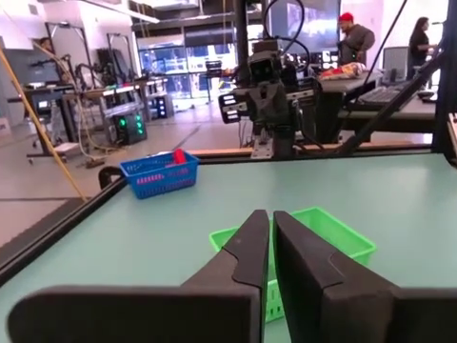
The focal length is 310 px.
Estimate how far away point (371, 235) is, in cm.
42.8
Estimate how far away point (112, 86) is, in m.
4.658
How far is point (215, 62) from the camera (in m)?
4.798
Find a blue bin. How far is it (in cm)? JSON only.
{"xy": [155, 176], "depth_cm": 61.6}
